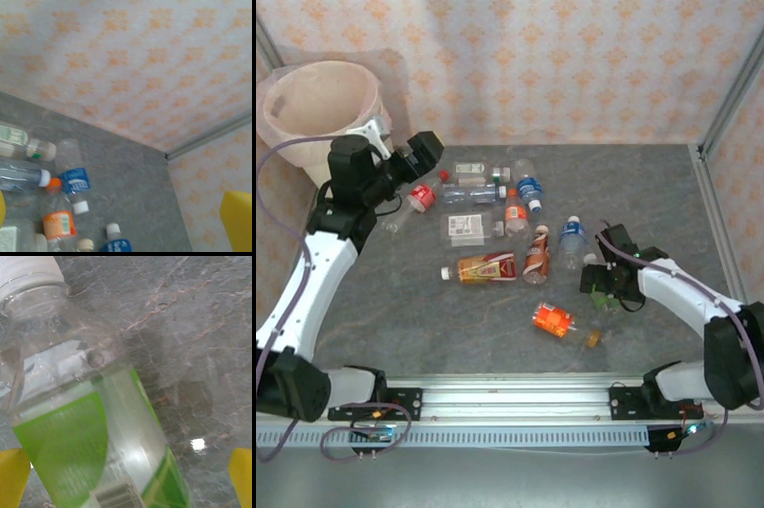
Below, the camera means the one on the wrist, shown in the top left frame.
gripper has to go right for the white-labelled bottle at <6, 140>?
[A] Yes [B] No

B

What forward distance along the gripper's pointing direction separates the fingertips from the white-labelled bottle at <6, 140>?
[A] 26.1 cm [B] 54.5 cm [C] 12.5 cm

A

